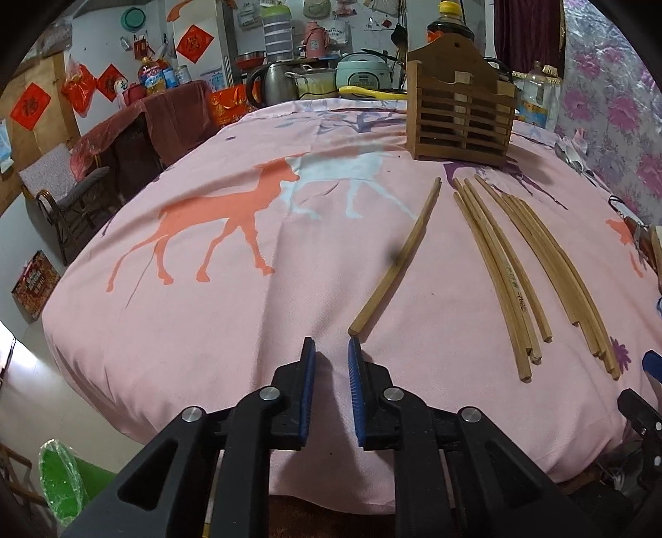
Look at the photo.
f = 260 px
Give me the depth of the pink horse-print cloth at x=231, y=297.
The depth is 0.16 m.
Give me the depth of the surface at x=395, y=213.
The depth is 0.21 m.
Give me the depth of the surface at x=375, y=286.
The depth is 0.16 m.
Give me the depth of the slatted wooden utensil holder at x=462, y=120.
The depth is 0.25 m.
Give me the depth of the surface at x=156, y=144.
The depth is 1.14 m.
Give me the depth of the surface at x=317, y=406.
The depth is 0.11 m.
